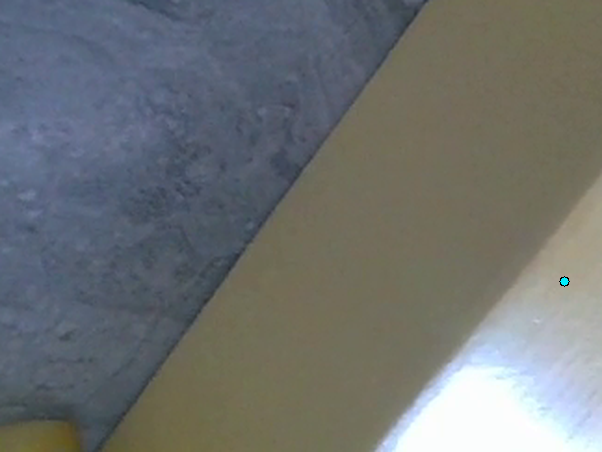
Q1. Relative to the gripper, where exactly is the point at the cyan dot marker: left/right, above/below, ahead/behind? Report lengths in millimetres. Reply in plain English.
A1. 16 mm to the right, 31 mm up and 8 mm back from the fingertips.

